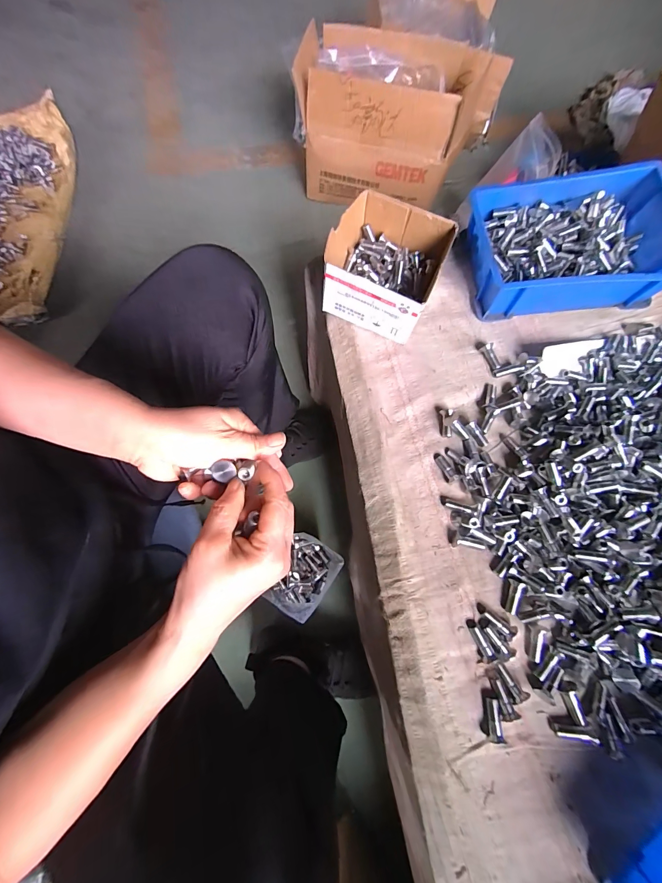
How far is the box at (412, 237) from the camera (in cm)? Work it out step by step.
Opposite edges: (407, 203), (356, 326)
True size ≈ 18.3 cm
Size in pixels = sqrt((407 - 356)^2 + (326 - 203)^2) = 133 px
Focal length ≈ 350 px
Distance = focal length * true size / size in pixels = 350 * 18.3 / 133 = 48.2 cm
